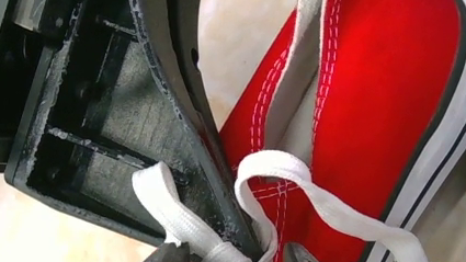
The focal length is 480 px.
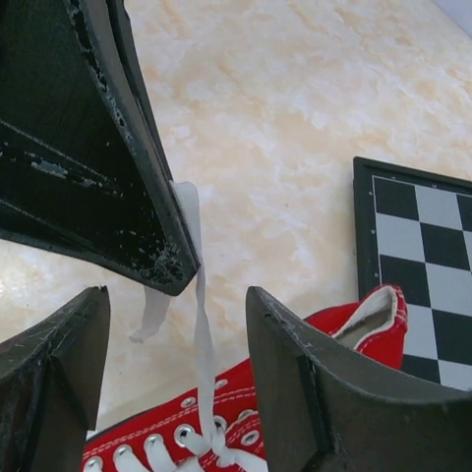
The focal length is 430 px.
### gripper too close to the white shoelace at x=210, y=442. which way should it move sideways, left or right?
Left

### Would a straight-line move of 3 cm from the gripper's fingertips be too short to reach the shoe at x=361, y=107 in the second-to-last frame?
Yep

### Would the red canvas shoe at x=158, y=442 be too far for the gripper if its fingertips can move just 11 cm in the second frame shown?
Nope

